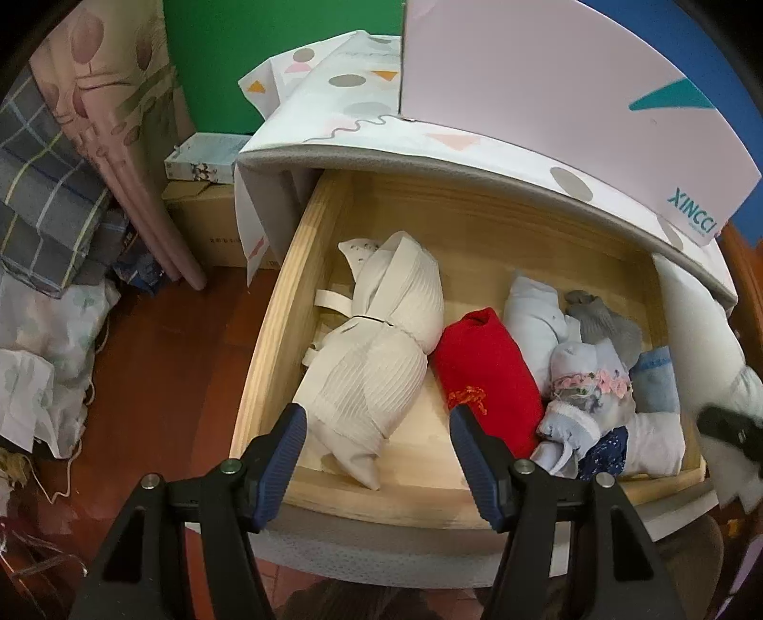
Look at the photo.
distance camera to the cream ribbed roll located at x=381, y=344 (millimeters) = 179
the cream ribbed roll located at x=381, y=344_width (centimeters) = 7
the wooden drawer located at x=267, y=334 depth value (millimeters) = 167
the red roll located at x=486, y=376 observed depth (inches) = 7
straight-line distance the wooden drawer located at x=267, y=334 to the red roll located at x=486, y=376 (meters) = 0.14
